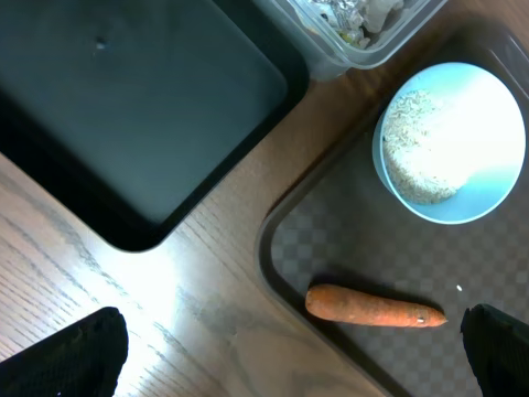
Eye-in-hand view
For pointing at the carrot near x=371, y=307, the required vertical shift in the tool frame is down.
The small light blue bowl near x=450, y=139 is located 10.3 inches from the end effector's fingertips.
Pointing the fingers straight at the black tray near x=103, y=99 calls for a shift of 5.6 inches to the left and 0.9 inches up.
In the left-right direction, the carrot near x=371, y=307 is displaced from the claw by 2.6 inches to the right.
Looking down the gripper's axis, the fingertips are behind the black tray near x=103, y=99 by 7.9 inches.
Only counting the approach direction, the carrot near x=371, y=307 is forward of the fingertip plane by 6.0 inches.
